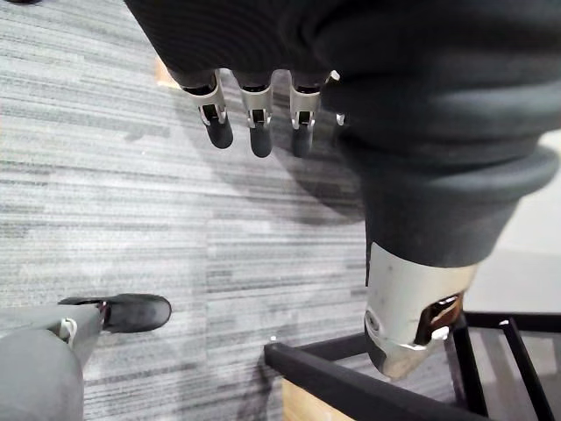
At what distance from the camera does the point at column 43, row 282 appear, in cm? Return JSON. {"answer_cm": 47.7}
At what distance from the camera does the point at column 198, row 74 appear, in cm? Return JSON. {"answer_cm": 9.9}
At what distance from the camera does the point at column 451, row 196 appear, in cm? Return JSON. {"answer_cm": 5.7}
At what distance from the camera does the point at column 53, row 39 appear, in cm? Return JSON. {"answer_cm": 59.2}
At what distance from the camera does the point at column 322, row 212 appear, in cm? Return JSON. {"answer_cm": 75.4}
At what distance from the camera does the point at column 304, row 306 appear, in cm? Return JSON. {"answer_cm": 65.2}
